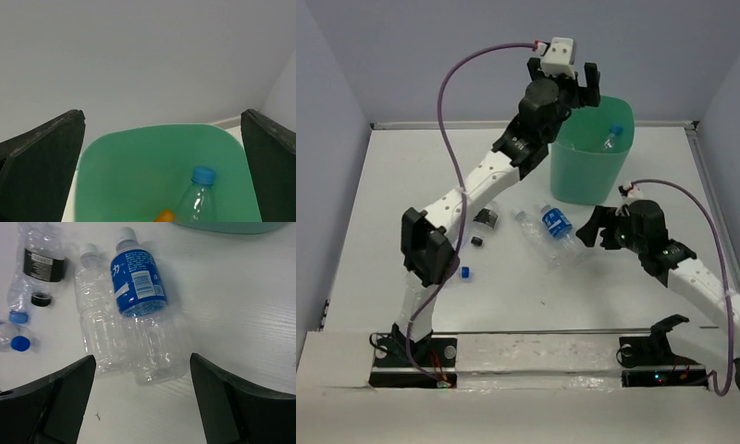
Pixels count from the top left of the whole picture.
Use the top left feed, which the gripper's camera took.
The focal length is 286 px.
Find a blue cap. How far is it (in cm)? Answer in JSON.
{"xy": [204, 176], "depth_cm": 39.9}
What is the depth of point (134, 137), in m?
0.358
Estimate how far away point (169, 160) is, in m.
0.403
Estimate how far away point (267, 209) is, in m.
0.111
